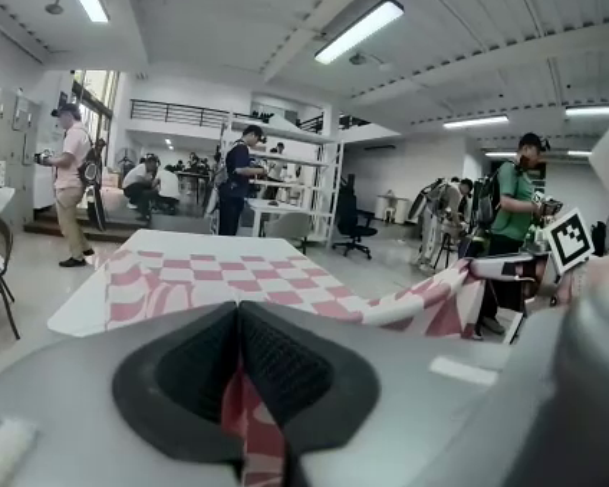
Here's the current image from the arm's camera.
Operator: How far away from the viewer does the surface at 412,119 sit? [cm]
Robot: About 468.6 centimetres.
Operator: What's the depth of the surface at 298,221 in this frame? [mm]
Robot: About 2110 millimetres.
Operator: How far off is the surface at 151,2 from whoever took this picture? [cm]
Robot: About 96.7 centimetres.
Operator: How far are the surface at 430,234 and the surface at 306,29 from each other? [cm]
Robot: About 341.3 centimetres.
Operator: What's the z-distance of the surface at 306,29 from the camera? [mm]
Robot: About 1725 millimetres.
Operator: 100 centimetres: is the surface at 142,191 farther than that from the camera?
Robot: Yes.
